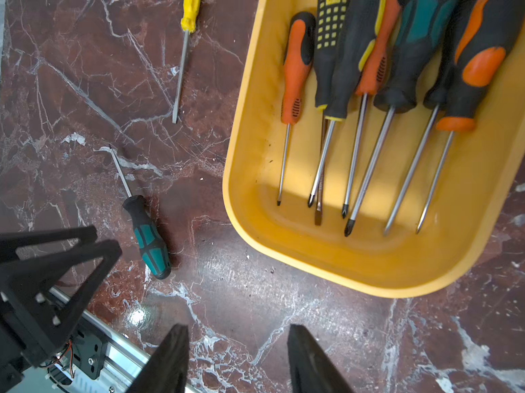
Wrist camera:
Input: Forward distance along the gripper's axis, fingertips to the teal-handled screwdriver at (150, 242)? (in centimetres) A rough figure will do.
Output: 16
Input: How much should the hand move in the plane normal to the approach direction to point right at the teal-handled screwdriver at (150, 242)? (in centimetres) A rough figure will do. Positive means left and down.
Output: +10, +7
